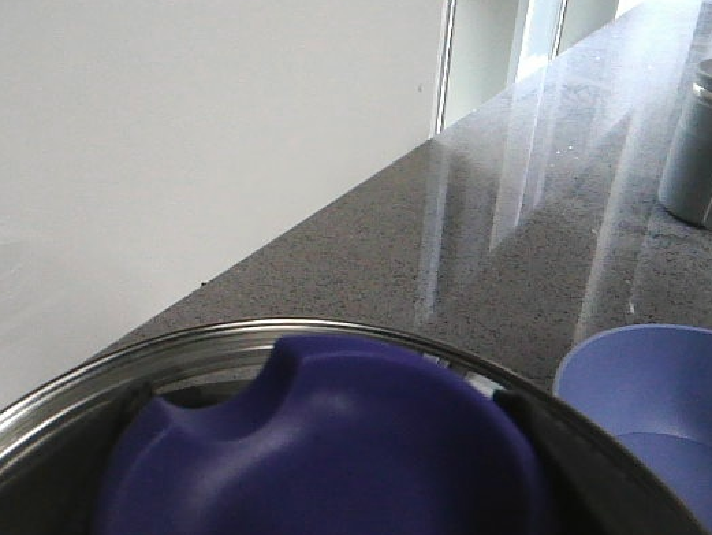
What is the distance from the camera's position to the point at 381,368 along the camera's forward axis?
97 millimetres

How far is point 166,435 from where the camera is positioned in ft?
0.289

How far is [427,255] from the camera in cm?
53.7

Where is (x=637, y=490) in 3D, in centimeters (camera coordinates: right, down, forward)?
(3.2, 2.5, 8.1)

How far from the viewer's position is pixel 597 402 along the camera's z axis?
0.363 m

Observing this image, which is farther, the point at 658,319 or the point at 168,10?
the point at 658,319

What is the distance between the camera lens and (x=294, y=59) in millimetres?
486

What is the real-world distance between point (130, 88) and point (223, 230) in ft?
0.457

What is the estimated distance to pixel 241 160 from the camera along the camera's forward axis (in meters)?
0.474

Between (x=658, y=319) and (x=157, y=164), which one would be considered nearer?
(x=157, y=164)

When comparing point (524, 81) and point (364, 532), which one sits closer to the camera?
point (364, 532)

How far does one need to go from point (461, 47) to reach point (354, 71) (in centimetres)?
109.0

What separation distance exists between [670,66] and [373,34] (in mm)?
613

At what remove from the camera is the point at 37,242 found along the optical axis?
1.157ft

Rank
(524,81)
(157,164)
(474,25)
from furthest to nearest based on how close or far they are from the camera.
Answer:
1. (474,25)
2. (524,81)
3. (157,164)

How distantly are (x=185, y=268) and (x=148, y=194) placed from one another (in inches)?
2.80

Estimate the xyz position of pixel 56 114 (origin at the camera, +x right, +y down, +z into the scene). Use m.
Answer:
(-0.152, -0.078, 0.336)

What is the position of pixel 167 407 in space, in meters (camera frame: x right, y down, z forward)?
(-0.026, 0.019, 0.092)

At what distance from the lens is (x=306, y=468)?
91 mm

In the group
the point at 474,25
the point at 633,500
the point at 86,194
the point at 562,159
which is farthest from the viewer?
the point at 474,25

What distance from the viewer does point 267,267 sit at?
20.04 inches

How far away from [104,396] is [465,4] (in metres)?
1.520

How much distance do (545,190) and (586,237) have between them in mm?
85
